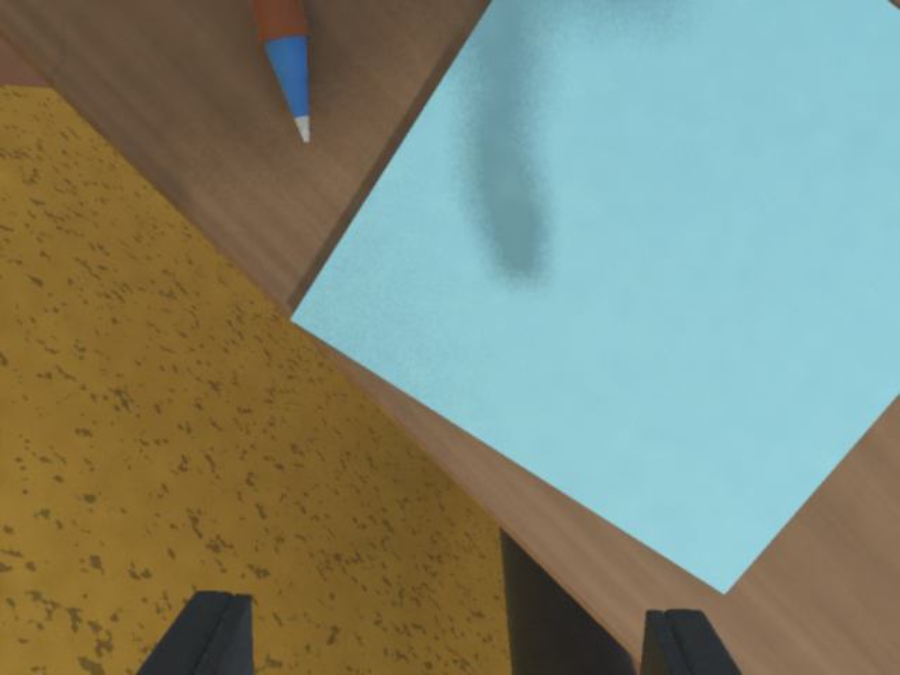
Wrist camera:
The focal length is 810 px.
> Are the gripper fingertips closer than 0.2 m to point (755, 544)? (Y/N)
Y
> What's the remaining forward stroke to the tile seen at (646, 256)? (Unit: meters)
~0.060 m
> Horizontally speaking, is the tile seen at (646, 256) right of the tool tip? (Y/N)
Y
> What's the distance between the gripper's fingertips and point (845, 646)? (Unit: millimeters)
~118 mm
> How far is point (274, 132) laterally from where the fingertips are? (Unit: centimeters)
3.4 cm left
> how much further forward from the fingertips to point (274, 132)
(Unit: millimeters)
~63 mm
